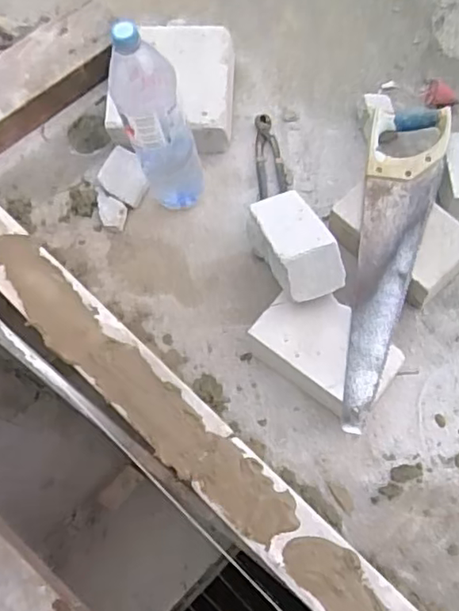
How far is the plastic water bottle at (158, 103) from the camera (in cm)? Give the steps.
Opposite edges: (119, 21), (174, 210)
True size ≈ 27.7 cm
Apparent size = sqrt((174 - 119)^2 + (210 - 21)^2) = 197 px
Focal length ≈ 590 px
Distance = focal length * true size / apparent size = 590 * 27.7 / 197 = 83.0 cm
